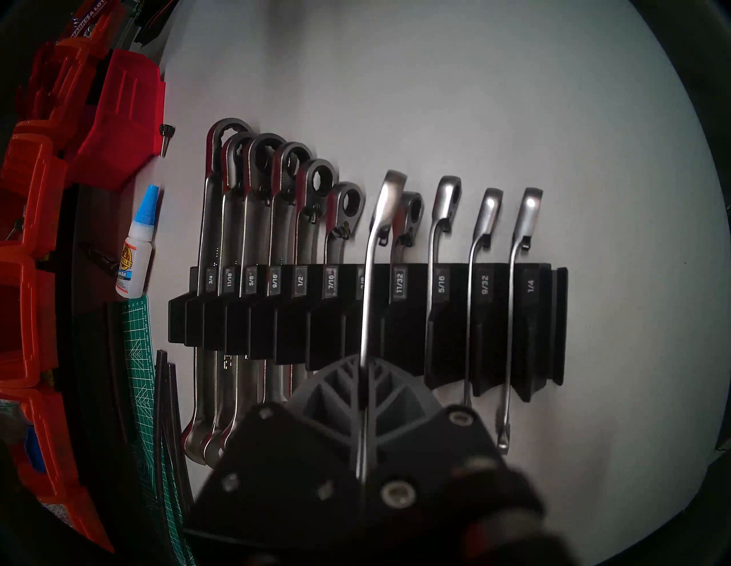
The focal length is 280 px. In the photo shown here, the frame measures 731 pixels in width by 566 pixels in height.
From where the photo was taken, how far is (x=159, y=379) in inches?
8.84

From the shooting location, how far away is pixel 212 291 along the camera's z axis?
0.173 m

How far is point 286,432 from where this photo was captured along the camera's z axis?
2.80 inches

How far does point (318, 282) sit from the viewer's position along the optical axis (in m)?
0.149

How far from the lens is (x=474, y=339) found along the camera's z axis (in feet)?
0.387

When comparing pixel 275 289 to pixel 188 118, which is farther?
pixel 188 118

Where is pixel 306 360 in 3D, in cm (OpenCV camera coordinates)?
(-2.7, 3.7, 13.1)

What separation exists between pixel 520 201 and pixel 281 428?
14.1 cm

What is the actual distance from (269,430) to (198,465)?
8.82 inches

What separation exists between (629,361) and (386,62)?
21.5 centimetres

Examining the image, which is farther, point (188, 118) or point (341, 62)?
point (188, 118)

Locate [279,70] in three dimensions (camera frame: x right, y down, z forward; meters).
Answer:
(-0.066, -0.165, 0.193)

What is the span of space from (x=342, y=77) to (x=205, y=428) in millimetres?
251

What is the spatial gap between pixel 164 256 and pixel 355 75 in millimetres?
221

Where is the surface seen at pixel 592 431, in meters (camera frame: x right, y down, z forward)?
(0.111, 0.072, 0.114)

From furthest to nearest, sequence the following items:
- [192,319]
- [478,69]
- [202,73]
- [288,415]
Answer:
[202,73], [192,319], [478,69], [288,415]

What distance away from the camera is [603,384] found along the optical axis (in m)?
0.113

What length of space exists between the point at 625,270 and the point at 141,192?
399mm

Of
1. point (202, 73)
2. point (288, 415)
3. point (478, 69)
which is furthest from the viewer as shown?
point (202, 73)

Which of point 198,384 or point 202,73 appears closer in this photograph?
point 198,384

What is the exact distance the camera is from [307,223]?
0.161 m

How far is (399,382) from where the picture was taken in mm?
97

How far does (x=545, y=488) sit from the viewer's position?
0.393 ft
